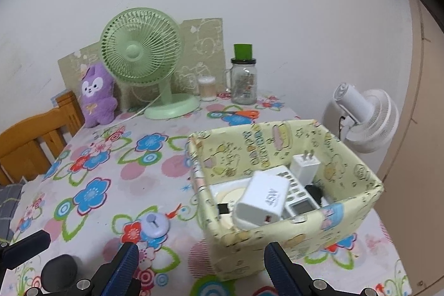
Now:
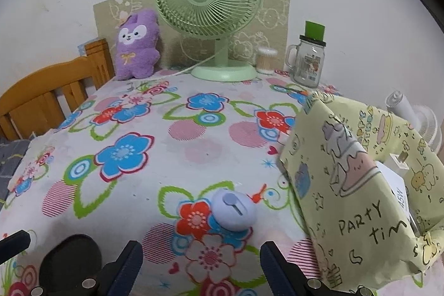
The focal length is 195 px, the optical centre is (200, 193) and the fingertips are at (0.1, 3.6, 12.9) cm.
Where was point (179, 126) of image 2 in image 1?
[128, 168]
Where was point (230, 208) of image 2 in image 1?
[151, 223]
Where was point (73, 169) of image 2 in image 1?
[59, 209]
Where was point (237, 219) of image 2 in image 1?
[155, 230]
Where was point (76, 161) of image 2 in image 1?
[61, 203]
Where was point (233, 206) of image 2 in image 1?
[153, 222]
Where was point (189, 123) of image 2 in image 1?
[135, 165]
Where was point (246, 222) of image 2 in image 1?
[162, 231]
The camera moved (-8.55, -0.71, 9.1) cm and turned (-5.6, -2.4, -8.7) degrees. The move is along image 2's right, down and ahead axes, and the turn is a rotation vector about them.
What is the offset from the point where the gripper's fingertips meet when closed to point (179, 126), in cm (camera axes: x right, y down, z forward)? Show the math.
Same point in image 1: (128, 168)
Lens distortion: too large to triangulate
Depth ≈ 27.0 cm
Right of the camera ≈ -3.1 cm
Down from the camera ≈ -9.7 cm
From the fingertips = (right, down, depth) - fingertips = (-3.1, -9.7, 27.0) - (0.1, 3.6, 12.9) = (-3.2, -13.3, 14.1) cm
Would the fingertips close on that exact spot? no
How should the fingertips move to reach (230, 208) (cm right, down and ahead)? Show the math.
Same point in image 1: (151, 223)
Lens distortion: small
Corrected for the turn = (151, 223) rotated by (5.6, 2.4, 8.7) degrees = (157, 197)
Shift in x = 157 - 230 = -73 px
Pixels from centre = 157 - 200 = -43 px
Depth = (focal length · move right - pixels from centre · move ahead) / shift = (195 · (-8.55) - (-43) · 9.1) / (-73) = (-1667.25 - (-391.3)) / (-73) = -1275.95 / (-73) = 17.5 cm
Right of the camera = (x - centre x) · depth / focal length = (230 - 200) · 17.5 / 195 = 2.7 cm
Down from the camera = (y - centre y) · depth / focal length = (208 - 193) · 17.5 / 195 = 1.3 cm
From the fingertips = (right, down, depth) - fingertips = (2.7, 1.3, 17.5) - (0.1, 3.6, 12.9) = (2.6, -2.3, 4.6) cm
Would the fingertips close on that exact spot? no
